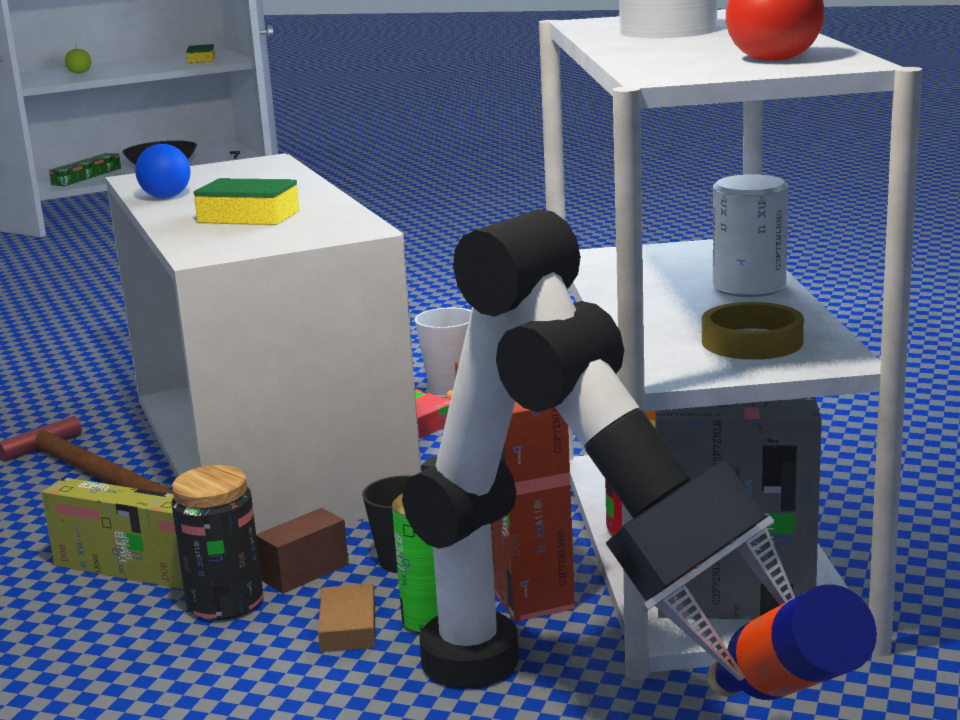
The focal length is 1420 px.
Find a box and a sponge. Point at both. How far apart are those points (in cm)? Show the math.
Box: at (113, 531), depth ≈ 149.5 cm
Sponge: at (246, 201), depth ≈ 159.9 cm
Difference in the image plane ≈ 38.0 cm
Depth difference = 159.9 - 149.5 = 10.4 cm
Straight-line distance = √(difference in the image plane² + depth difference²) = √(38.0² + 10.4²) = 39.4 cm
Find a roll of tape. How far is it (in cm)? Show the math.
Position in the image: (752, 340)
Edge pixels: (702, 331), (803, 331)
Span in the image = 803 - 702 = 101 px
Physical span ≈ 8.9 cm
Depth = focal length × physical span / span in the image = 1420 × 8.9 / 101 = 125.1 cm
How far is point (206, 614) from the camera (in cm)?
141.4
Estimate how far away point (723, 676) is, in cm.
113.0
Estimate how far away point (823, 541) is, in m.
1.506
